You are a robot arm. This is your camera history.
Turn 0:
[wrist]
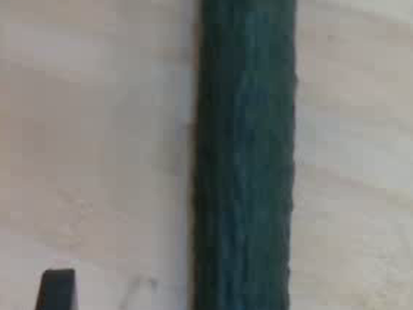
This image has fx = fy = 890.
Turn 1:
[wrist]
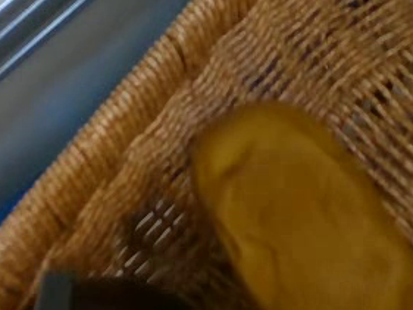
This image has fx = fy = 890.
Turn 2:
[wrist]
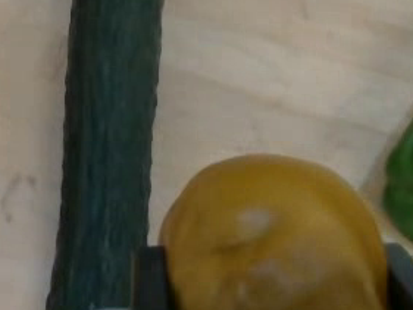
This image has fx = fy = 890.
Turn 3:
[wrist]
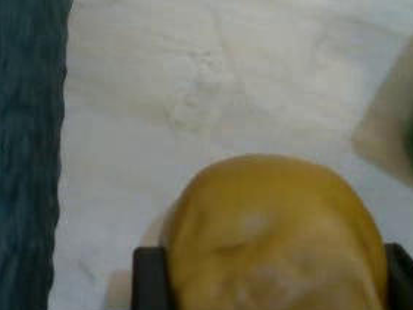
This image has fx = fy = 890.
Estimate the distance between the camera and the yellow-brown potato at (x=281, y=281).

16.1 centimeters

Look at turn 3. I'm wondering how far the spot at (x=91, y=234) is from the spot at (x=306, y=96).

7.0 centimeters

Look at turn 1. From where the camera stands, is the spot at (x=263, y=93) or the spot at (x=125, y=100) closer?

the spot at (x=125, y=100)

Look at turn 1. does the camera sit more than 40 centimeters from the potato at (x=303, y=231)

nope

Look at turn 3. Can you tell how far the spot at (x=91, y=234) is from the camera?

23.5 centimeters

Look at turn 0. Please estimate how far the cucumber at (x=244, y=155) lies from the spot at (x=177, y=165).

4.7 centimeters

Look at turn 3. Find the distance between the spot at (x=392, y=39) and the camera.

25.2 centimeters

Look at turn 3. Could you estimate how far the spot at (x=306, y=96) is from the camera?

24.7 centimeters

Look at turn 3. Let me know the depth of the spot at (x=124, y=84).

24.6 centimeters

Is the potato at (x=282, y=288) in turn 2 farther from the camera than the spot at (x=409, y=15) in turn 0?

nope

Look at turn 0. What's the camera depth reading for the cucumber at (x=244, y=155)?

32.9 centimeters

